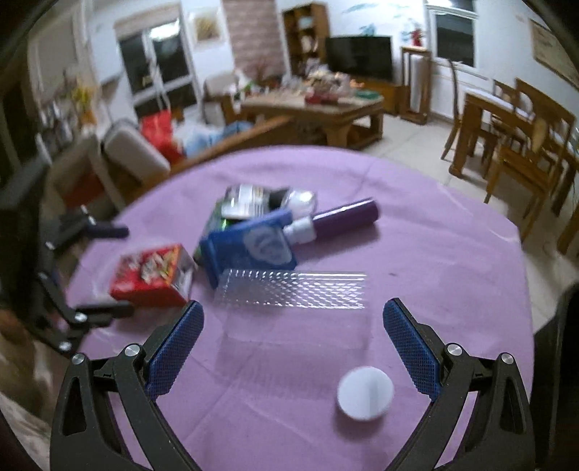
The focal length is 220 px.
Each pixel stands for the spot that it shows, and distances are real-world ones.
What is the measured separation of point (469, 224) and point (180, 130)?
2.613m

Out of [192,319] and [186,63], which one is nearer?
[192,319]

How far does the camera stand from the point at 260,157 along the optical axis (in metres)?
0.374

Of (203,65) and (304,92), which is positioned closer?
(304,92)

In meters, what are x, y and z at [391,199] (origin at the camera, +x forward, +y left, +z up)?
(0.254, -0.124, 0.053)

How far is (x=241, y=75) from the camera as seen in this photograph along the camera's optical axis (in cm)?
276.9

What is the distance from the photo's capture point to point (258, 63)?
2962mm

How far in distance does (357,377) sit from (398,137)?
8.472 feet

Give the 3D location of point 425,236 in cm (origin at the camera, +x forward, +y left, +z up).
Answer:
(20.8, -14.3, 0.6)

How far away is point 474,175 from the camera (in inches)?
59.56

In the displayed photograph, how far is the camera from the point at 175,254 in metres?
0.179

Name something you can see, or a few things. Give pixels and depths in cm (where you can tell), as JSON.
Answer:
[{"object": "red carton", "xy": [152, 279], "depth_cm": 16.2}, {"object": "cluttered coffee table", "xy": [318, 109], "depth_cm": 151.8}, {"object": "white round cap", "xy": [365, 393]}, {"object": "clear plastic tray", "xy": [293, 290]}, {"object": "purple tube", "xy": [343, 217], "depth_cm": 21.3}, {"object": "blue box", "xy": [249, 246], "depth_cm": 17.9}]

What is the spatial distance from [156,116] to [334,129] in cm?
202.8

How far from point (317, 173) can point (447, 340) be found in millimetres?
265

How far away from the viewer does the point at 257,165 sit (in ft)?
1.163

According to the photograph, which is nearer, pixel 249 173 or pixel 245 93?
pixel 249 173

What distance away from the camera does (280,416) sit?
12.0cm

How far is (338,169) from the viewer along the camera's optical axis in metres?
0.313
